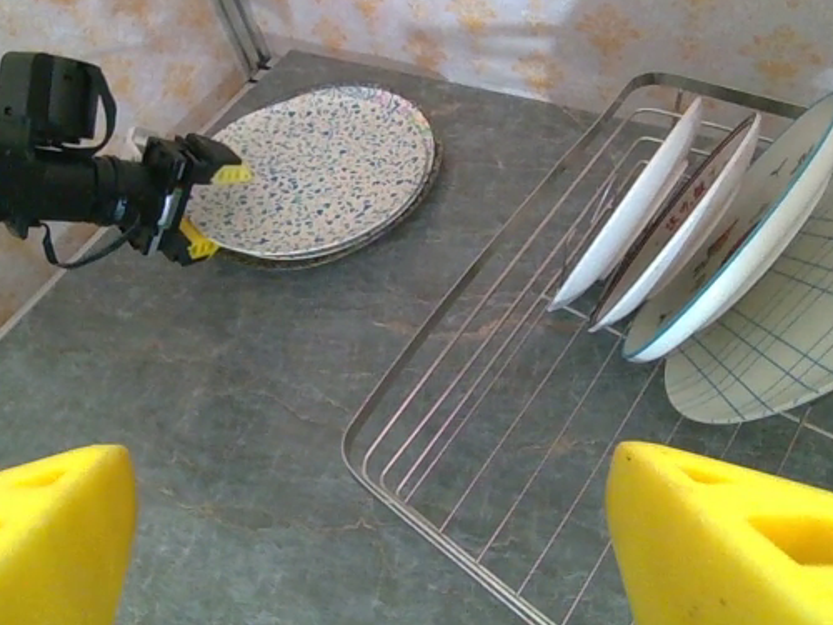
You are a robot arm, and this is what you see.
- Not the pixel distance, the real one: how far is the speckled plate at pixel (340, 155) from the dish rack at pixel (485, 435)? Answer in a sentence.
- The distance is about 32.9 centimetres.
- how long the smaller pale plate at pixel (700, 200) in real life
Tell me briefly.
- Maybe 14.8 centimetres.
